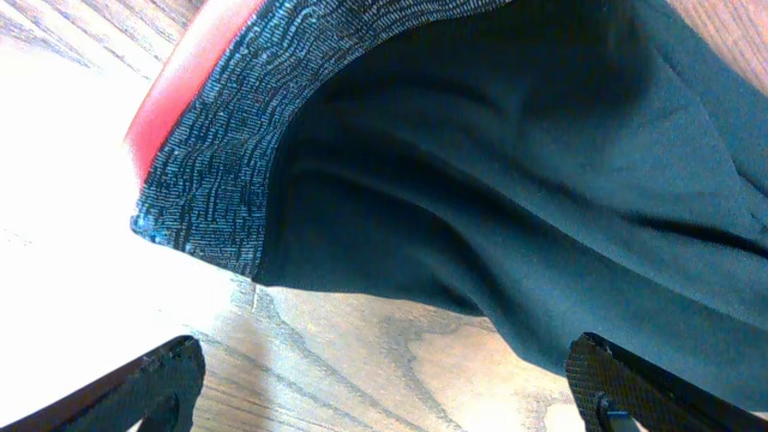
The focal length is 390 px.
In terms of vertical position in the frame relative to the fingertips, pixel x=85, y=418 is further down.
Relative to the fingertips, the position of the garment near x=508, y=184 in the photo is higher.
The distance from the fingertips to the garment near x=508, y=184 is 0.108 metres.
